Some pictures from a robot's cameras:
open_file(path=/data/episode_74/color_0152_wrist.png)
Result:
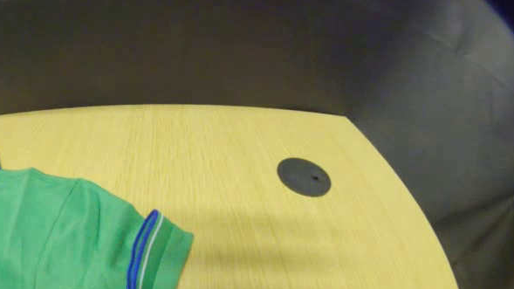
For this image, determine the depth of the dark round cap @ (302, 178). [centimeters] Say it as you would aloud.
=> twenty-six centimetres
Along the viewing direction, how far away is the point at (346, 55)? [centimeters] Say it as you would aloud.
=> thirty-three centimetres
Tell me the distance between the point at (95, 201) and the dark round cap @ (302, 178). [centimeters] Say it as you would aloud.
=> eighteen centimetres
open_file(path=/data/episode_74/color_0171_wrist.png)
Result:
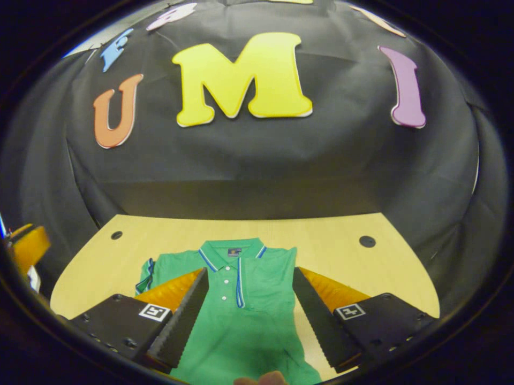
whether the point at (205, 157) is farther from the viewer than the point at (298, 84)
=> yes
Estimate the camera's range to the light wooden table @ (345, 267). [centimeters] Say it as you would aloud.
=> thirty-four centimetres
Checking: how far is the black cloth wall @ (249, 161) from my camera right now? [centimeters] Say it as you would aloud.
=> forty-two centimetres
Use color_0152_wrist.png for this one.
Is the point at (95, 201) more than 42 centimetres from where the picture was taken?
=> no
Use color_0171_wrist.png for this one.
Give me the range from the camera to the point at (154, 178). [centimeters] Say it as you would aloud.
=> forty-six centimetres
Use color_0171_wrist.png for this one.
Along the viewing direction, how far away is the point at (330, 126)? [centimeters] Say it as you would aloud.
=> thirty-five centimetres
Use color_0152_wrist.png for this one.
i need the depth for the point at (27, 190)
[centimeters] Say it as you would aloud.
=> sixteen centimetres
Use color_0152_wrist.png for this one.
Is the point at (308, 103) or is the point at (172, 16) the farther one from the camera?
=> the point at (308, 103)
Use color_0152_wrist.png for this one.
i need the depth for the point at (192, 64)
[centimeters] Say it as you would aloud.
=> thirty centimetres
